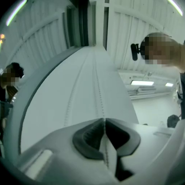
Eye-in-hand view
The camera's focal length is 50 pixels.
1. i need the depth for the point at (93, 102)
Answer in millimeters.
Estimated at 143 millimeters.
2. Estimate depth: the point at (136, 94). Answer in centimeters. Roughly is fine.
Depth: 216 centimeters.
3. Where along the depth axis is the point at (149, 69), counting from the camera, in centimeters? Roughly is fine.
Somewhere near 108 centimeters.
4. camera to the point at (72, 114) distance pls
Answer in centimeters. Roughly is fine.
13 centimeters or so.
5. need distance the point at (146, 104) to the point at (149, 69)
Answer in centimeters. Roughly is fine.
It comes to 195 centimeters.
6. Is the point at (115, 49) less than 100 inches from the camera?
yes
